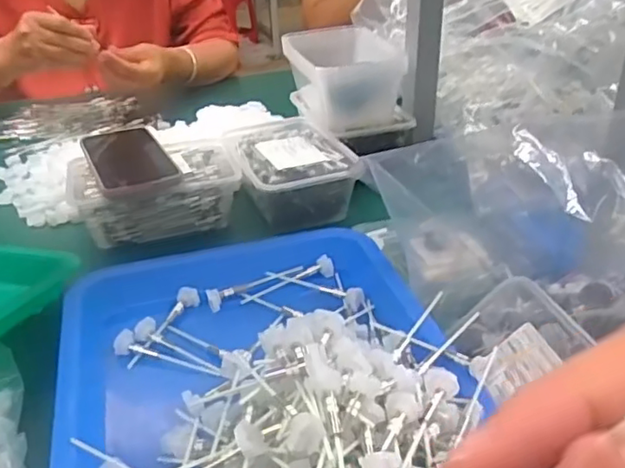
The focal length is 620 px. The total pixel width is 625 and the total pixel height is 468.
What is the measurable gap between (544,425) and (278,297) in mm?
435

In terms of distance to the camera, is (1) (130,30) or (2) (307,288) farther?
(1) (130,30)

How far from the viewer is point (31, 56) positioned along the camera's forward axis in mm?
795

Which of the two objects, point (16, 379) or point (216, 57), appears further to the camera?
point (216, 57)

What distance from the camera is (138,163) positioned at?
0.910 meters

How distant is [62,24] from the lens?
80.6 cm

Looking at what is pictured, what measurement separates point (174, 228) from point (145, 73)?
338 mm

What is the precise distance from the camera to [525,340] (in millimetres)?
398

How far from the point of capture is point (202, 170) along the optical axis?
2.054 ft

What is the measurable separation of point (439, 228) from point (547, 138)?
0.520 feet

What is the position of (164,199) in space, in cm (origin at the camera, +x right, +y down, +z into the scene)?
(-14.6, -3.4, 60.8)

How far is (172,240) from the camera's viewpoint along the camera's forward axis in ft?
2.137

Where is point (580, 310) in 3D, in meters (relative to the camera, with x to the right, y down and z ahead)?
(0.181, 0.052, 0.419)

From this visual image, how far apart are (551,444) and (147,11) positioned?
3.628 ft

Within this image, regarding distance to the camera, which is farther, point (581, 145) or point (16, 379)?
point (581, 145)

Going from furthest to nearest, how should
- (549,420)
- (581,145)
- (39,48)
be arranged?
(39,48)
(581,145)
(549,420)

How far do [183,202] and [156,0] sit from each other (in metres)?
0.596

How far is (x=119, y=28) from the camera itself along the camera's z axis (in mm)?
1059

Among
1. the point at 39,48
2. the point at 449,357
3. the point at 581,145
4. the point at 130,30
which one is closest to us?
the point at 449,357

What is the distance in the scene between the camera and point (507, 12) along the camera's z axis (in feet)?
2.484

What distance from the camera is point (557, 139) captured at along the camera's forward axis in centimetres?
63.5

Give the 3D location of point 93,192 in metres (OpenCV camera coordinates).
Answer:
(-0.212, -0.040, 0.597)

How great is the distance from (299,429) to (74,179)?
42.5cm
